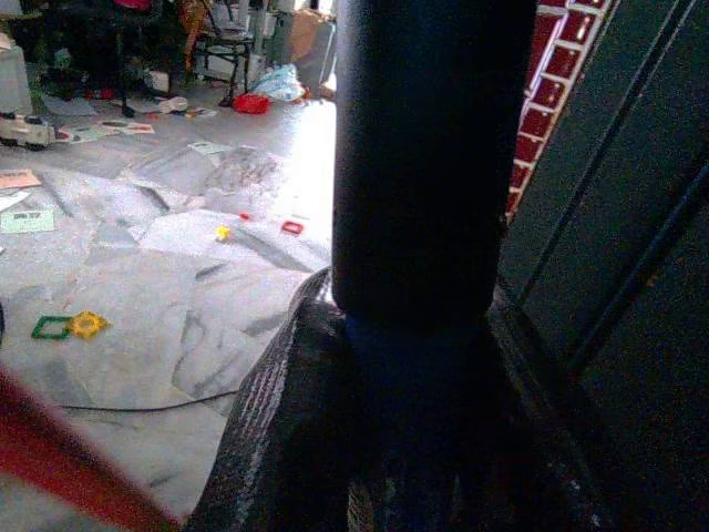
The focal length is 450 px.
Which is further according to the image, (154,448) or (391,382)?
(154,448)

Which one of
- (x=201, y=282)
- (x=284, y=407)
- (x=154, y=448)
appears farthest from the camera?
(x=201, y=282)

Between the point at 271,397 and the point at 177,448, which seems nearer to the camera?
the point at 271,397

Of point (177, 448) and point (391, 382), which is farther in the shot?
point (177, 448)

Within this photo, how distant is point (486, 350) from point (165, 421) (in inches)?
39.36

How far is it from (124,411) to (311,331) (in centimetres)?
102.0

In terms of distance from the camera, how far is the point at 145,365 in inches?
40.28

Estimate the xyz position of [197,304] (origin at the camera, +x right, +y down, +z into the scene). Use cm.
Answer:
(-42.1, 11.8, 122.2)

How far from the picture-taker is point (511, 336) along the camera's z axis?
0.208 feet

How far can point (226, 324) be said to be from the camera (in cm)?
118.4

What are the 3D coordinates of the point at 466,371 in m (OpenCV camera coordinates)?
(0.016, 0.016, 0.065)

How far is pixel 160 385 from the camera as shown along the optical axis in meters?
0.990

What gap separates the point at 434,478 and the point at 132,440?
3.184 feet

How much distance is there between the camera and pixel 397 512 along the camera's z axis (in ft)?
0.239

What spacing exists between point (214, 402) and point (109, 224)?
78.6cm

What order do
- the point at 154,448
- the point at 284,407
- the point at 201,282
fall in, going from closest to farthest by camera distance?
the point at 284,407, the point at 154,448, the point at 201,282

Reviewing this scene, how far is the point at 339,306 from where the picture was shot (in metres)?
0.065

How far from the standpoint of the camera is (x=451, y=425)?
0.068 meters

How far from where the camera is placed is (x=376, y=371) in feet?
0.213

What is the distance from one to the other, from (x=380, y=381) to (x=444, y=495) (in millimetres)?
24

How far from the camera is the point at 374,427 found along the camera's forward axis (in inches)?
2.69

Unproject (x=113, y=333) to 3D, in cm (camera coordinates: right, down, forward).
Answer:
(-57.5, 17.4, 108.1)
